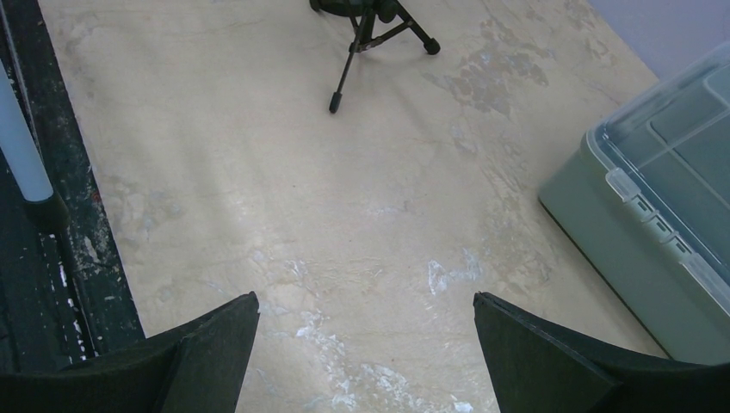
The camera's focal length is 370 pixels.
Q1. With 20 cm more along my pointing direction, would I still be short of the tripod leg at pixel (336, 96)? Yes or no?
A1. Yes

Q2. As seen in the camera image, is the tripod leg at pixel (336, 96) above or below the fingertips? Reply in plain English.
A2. The tripod leg at pixel (336, 96) appears above the fingertips in the camera image.

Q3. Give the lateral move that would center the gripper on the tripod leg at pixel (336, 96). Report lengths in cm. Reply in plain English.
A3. Maybe 3.2 cm to the left.

